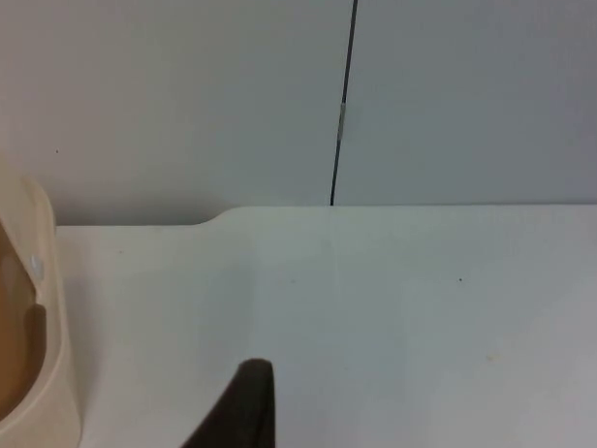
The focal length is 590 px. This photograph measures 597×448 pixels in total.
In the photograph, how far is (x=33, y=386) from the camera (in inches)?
14.52

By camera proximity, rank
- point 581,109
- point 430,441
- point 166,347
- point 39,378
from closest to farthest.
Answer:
point 39,378 → point 430,441 → point 166,347 → point 581,109

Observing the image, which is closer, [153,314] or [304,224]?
[153,314]

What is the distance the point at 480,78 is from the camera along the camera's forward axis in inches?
22.46

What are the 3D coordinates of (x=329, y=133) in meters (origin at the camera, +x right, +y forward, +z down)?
(0.032, 0.608, -0.093)

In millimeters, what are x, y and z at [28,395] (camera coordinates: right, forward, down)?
(-166, 364, 105)

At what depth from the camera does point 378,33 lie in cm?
53.0

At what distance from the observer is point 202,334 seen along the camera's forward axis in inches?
21.86

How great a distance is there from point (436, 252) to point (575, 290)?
14.4 cm

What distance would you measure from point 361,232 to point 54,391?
37.0 cm

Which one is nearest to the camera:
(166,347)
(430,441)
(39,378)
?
(39,378)

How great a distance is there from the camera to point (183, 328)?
1.836 ft

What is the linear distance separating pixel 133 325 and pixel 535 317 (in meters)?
0.39

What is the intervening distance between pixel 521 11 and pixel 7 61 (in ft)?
1.49

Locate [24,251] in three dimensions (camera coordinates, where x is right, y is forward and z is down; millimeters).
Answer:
(-189, 411, 19)

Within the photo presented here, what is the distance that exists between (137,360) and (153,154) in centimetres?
21.2

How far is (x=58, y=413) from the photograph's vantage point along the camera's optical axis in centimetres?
41.3

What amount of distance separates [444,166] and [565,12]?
0.623 ft

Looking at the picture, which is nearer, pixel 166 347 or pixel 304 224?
pixel 166 347

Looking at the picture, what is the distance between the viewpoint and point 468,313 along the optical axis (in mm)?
586

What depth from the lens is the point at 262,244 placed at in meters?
0.64

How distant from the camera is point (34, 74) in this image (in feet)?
1.78
